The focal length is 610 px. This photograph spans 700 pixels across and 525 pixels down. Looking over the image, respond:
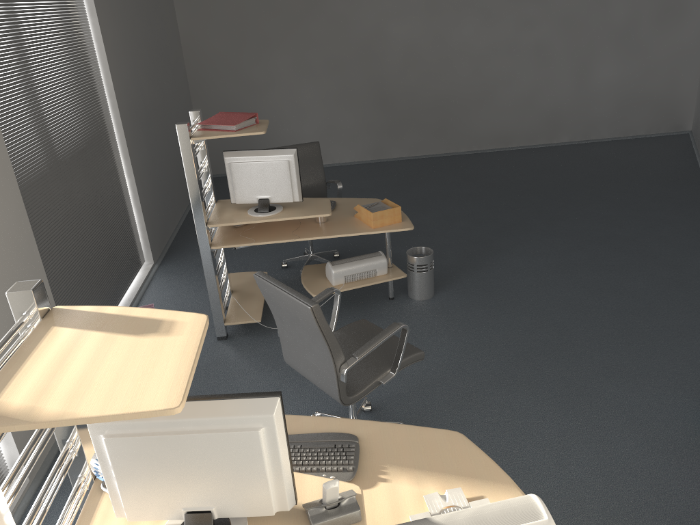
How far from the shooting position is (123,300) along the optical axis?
5015mm

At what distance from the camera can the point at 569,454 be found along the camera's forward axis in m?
3.09

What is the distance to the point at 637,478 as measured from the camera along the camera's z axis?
9.55 ft

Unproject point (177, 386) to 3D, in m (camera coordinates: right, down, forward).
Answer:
(-0.38, 0.27, 1.33)

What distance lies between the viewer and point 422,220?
633 cm

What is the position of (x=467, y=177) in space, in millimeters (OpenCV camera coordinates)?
(1469, -1066, 7595)

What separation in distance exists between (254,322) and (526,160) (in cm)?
515

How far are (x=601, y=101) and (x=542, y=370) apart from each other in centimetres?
602

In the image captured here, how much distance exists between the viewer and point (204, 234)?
4068 millimetres

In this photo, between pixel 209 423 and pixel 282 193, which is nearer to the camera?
pixel 209 423

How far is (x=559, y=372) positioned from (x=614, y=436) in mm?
607

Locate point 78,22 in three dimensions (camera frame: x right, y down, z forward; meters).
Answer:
(-2.06, -1.82, 4.59)

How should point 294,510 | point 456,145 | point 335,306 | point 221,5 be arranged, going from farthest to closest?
point 456,145 > point 221,5 > point 335,306 > point 294,510

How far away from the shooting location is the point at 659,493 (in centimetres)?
282

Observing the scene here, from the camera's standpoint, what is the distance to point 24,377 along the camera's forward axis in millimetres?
1413

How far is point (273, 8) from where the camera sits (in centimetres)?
773

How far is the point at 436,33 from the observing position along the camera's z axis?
798cm

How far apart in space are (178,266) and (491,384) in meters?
3.29

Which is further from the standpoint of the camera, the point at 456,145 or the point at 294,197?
the point at 456,145

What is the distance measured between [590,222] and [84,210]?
4.54 m

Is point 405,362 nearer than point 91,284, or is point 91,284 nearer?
point 405,362

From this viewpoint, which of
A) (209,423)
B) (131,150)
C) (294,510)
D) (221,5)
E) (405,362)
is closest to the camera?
(209,423)

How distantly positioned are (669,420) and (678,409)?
13cm
